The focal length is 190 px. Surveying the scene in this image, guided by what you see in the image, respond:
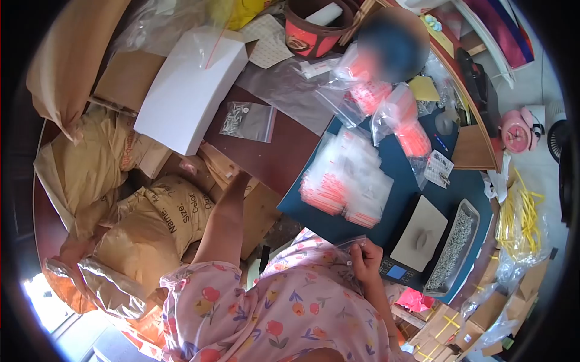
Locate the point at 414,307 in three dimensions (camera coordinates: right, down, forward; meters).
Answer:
(0.586, 0.602, 0.568)

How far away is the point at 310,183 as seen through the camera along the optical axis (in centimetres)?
33.6

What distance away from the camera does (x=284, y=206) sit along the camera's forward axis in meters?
0.341

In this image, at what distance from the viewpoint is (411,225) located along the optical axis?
1.120ft

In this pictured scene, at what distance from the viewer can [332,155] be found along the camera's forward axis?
0.340m

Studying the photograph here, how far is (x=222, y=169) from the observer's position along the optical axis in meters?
0.691

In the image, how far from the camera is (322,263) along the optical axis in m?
0.425

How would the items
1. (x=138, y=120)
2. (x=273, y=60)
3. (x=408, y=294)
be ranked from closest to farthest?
(x=138, y=120) → (x=273, y=60) → (x=408, y=294)

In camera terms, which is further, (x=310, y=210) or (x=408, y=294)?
(x=408, y=294)

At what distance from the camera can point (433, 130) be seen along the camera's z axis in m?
0.380

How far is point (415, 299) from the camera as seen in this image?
553mm

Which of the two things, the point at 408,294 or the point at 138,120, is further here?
the point at 408,294

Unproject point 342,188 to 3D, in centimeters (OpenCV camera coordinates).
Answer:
(9.6, 1.7, 33.4)

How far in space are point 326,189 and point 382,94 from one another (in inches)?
9.16

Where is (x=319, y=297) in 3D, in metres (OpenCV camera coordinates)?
(0.045, 0.185, 0.247)

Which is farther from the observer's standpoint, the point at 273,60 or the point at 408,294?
the point at 408,294

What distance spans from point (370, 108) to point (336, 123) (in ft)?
0.272

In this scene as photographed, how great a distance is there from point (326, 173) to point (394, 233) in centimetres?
21.3

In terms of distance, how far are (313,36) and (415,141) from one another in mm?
302

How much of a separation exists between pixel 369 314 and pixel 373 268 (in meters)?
0.096

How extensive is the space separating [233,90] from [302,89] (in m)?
0.135

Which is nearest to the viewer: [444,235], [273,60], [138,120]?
[138,120]

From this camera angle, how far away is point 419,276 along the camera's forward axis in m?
0.373
